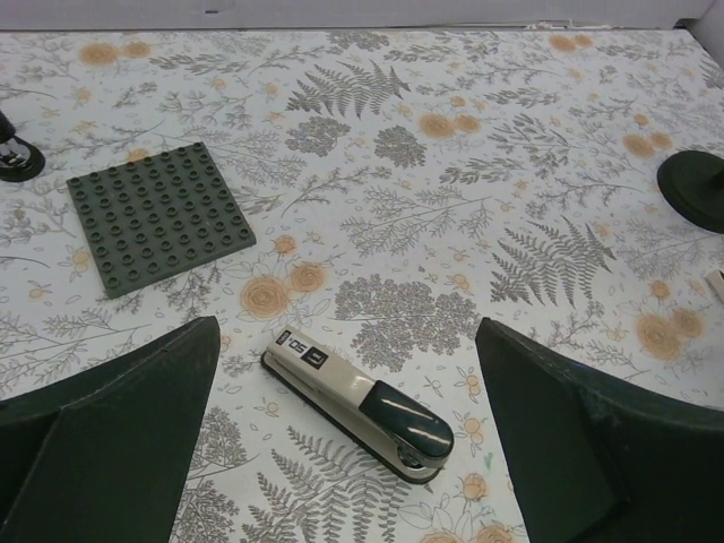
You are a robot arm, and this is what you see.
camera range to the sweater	no sweater visible
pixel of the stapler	(x=355, y=403)
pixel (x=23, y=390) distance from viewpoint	31 cm
